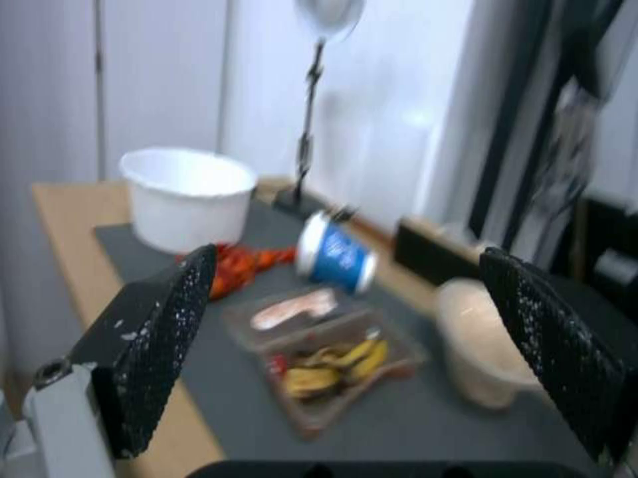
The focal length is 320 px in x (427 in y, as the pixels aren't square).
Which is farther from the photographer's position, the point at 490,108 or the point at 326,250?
the point at 490,108

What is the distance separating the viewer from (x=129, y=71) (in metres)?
1.015

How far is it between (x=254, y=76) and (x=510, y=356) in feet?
3.383

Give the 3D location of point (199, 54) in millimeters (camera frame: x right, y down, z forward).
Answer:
(-423, -489, 1143)

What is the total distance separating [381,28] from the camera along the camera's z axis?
0.807m

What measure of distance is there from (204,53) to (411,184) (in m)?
0.846

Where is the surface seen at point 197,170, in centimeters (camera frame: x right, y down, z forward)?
(-25.6, -10.6, 67.9)

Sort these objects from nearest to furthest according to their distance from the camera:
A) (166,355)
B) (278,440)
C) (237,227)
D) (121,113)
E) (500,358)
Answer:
(166,355), (278,440), (500,358), (237,227), (121,113)

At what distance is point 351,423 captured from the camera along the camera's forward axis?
34.8cm

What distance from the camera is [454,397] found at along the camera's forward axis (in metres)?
0.420

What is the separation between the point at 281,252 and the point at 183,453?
0.339 meters

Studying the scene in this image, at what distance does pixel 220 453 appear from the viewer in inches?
11.30

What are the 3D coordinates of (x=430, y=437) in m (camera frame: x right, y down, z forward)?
(0.125, 0.167, 0.358)

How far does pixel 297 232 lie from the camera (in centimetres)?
71.5

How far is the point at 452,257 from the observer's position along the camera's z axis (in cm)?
62.0

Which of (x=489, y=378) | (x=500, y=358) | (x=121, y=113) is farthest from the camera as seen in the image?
(x=121, y=113)

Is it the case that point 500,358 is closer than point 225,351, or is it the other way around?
point 225,351

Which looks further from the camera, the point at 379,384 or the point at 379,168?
the point at 379,168

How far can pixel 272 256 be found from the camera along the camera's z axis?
22.35 inches

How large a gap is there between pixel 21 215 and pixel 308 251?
0.973 m

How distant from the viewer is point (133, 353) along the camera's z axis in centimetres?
7.2

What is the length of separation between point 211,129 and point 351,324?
39.77 inches

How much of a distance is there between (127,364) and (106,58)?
1161 mm
